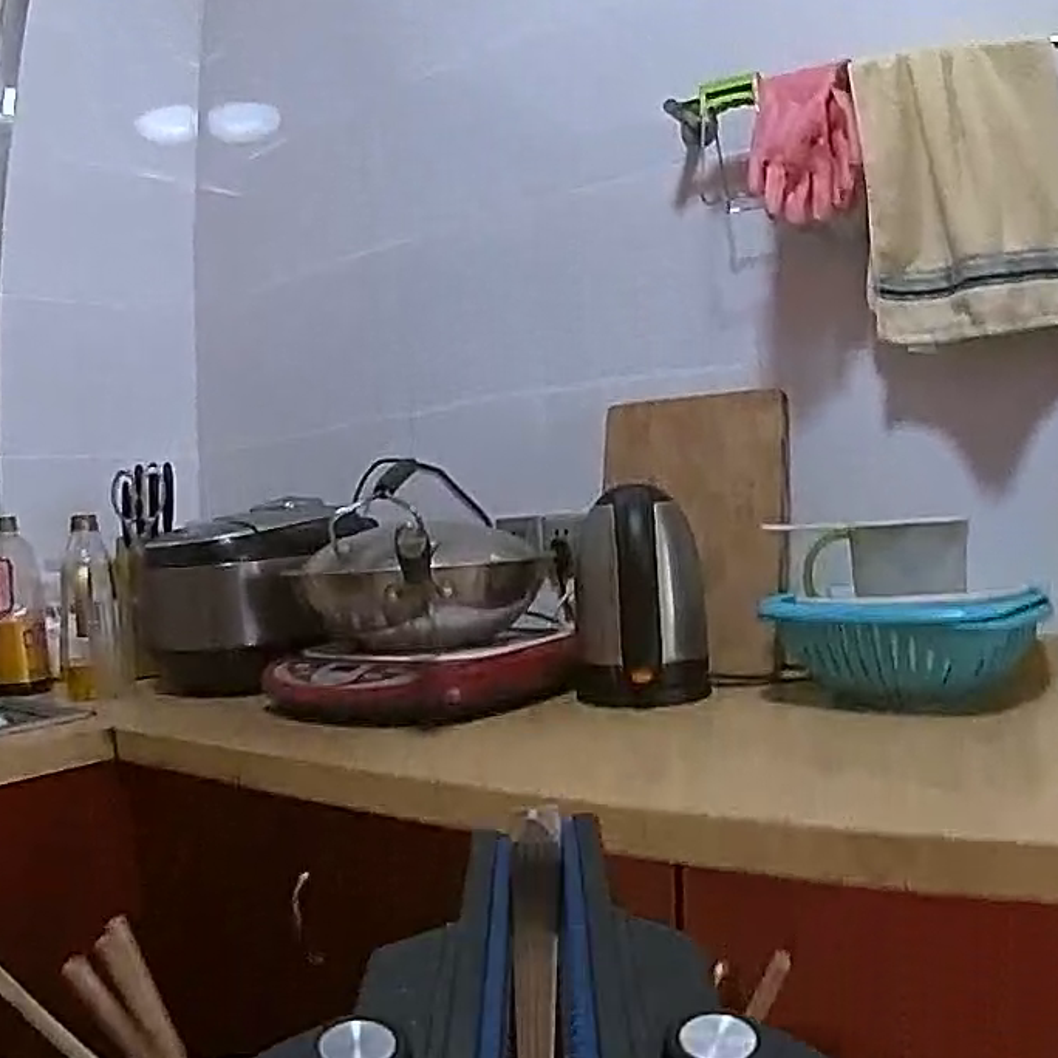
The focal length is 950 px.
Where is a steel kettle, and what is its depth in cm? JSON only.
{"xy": [638, 566], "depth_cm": 96.3}
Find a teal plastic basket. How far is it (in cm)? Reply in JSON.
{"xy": [870, 650], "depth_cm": 85.4}
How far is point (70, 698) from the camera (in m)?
1.243
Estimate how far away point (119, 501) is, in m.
1.363
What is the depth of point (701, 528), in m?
1.162
